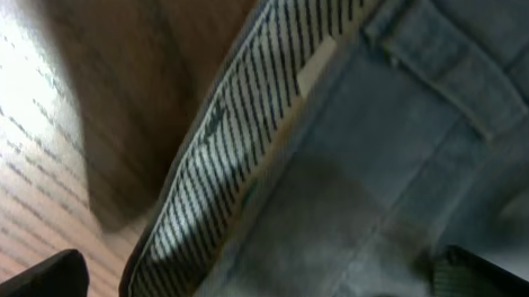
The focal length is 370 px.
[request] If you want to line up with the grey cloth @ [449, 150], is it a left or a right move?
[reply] right
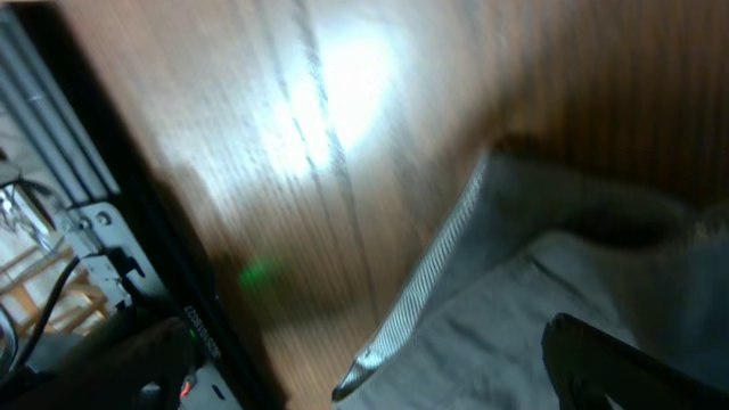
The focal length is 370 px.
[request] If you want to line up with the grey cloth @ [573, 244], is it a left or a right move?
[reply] right
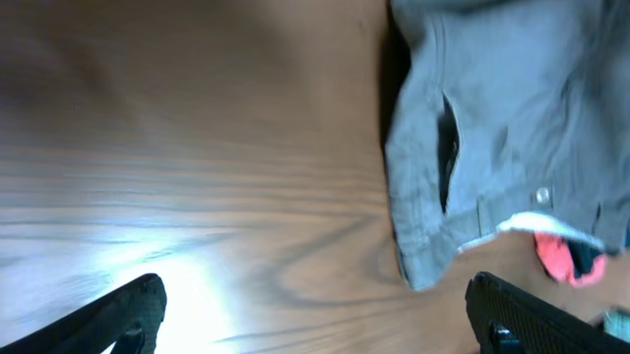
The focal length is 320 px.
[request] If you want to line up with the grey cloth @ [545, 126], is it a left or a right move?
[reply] right
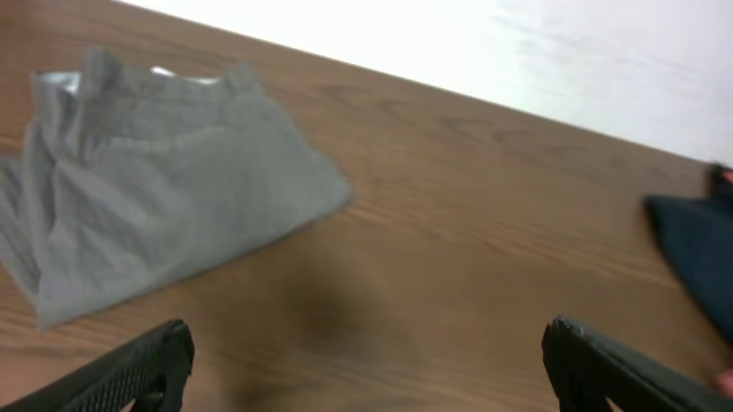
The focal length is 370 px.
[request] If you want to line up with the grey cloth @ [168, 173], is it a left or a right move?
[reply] left
